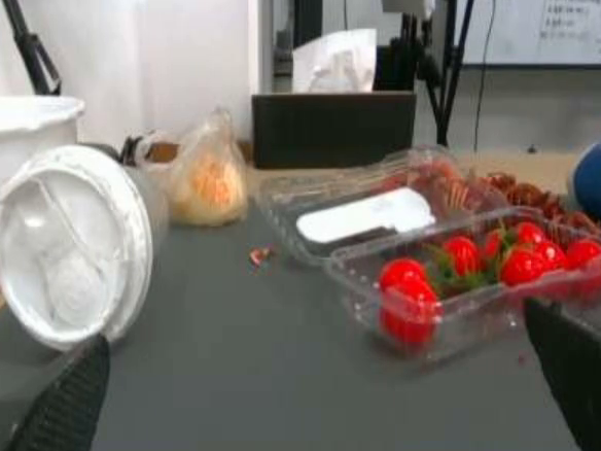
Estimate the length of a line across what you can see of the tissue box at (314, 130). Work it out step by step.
Actual size ~ 22.6 cm
Opposite edges: (253, 132), (413, 128)
Size in pixels = sqrt((413 - 253)**2 + (132 - 128)**2) = 160 px
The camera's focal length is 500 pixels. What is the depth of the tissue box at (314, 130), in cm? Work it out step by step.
Depth = focal length * actual size / size in pixels = 500 * 22.6 / 160 = 70.6 cm
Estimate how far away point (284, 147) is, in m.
0.711
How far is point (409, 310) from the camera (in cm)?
26.6
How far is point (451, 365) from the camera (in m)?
0.280
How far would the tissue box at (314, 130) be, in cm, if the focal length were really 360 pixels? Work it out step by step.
Depth = focal length * actual size / size in pixels = 360 * 22.6 / 160 = 50.9 cm
